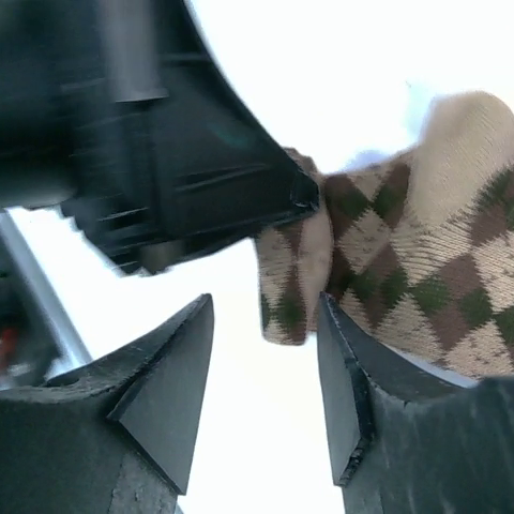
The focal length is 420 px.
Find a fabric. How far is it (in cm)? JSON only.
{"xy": [468, 246], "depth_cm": 14.5}
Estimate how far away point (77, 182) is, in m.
0.12
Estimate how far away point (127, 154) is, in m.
0.10
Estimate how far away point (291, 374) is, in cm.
20.9
